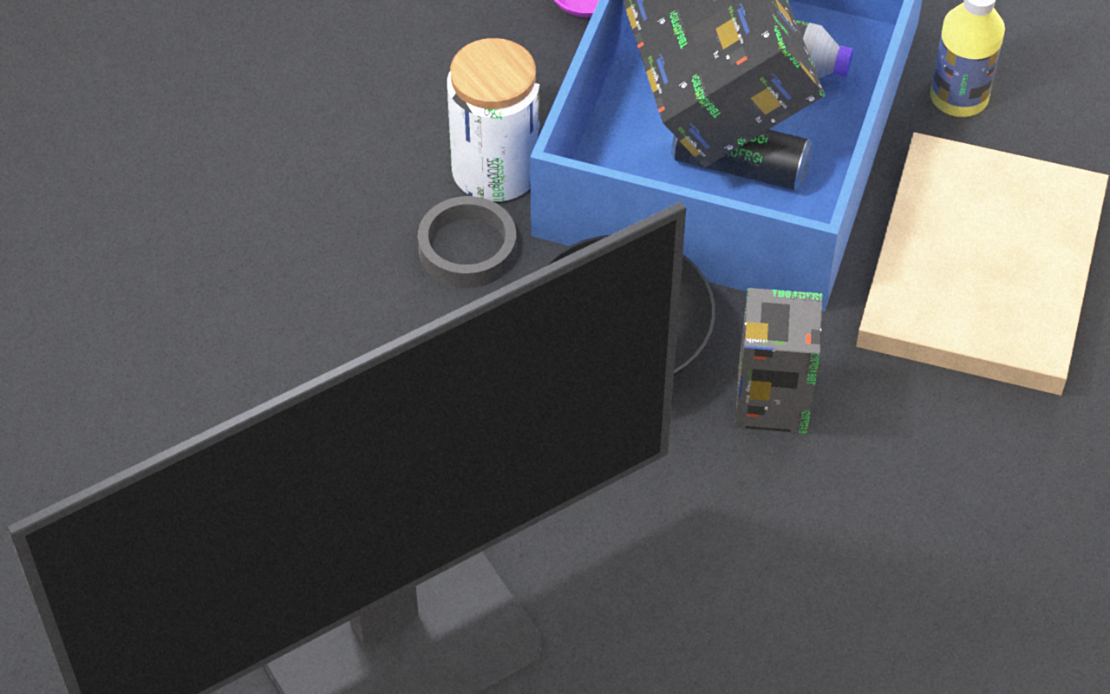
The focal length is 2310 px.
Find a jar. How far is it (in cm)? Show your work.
Location: (492, 118)
Edge pixels: (493, 38), (493, 200)
Span in the image = 200 - 38 = 162 px
True span ≈ 16.6 cm
Distance = focal length × true span / span in the image = 2310 × 16.6 / 162 = 236.7 cm
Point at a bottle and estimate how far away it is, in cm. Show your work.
Location: (967, 58)
Edge pixels: (938, 50), (996, 62)
Span in the image = √((996 - 938)² + (62 - 50)²) = 59 px
True span ≈ 5.9 cm
Distance = focal length × true span / span in the image = 2310 × 5.9 / 59 = 231.0 cm
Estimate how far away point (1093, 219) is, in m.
2.27
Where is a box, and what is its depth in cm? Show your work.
Location: (984, 263)
Edge pixels: (884, 237), (1085, 285)
Span in the image = √((1085 - 884)² + (285 - 237)²) = 207 px
True span ≈ 19.7 cm
Distance = focal length × true span / span in the image = 2310 × 19.7 / 207 = 219.8 cm
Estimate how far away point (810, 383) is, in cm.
208.5
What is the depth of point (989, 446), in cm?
214.4
